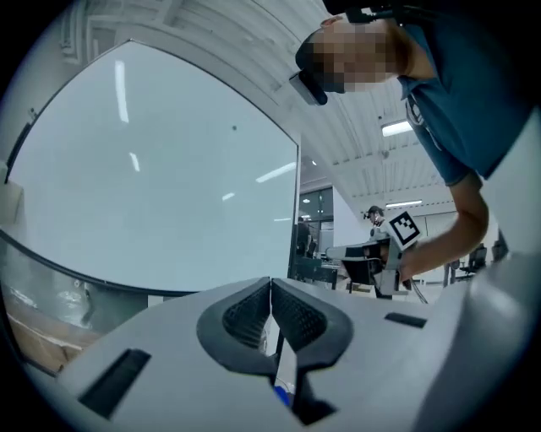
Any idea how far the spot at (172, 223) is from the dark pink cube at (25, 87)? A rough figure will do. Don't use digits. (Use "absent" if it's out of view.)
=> absent
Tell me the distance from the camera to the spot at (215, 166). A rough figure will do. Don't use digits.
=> four hundred five millimetres
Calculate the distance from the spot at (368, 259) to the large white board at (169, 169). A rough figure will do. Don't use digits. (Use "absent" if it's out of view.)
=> five hundred eighty-one millimetres
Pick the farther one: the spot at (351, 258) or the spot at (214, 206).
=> the spot at (214, 206)
